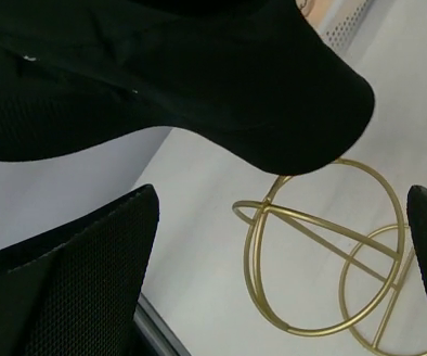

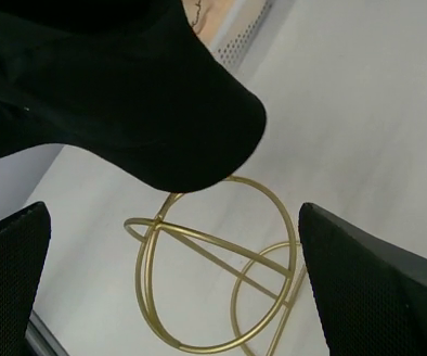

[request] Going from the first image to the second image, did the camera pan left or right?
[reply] Right.
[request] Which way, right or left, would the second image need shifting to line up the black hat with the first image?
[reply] Right.
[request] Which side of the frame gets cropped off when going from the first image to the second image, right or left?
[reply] Left.
